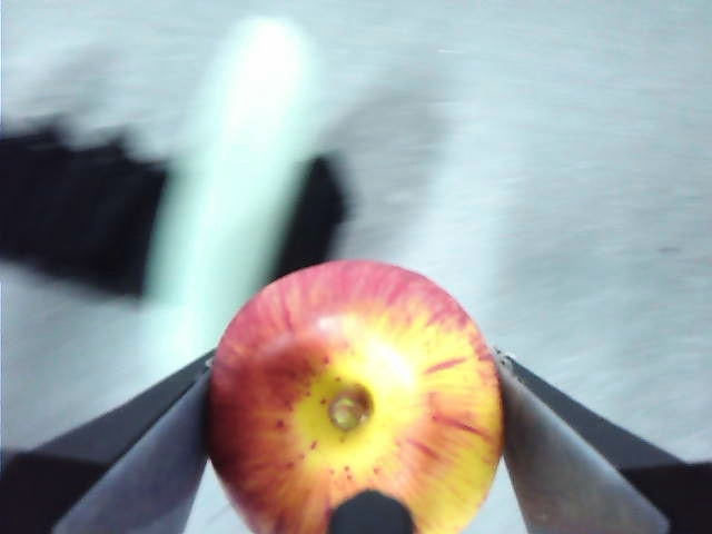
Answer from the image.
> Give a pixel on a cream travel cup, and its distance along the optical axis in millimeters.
no cream travel cup in this image
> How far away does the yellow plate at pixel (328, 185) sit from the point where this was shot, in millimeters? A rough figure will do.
no yellow plate in this image
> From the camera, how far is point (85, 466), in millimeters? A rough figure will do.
71mm
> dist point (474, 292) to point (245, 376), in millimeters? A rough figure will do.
266mm
